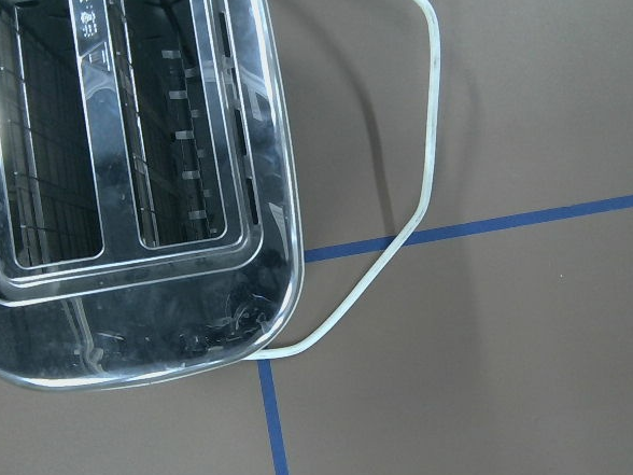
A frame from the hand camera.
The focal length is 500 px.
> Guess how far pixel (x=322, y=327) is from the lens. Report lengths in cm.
Around 39.3 cm.
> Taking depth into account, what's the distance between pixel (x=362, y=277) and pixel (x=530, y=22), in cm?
Around 26.0 cm.
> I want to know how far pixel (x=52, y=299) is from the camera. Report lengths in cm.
Around 21.0 cm.
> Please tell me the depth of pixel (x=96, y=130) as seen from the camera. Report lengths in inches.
Around 8.5 in.
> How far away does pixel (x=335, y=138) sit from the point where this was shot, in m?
Around 0.407 m.
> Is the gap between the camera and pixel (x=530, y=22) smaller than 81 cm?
Yes.
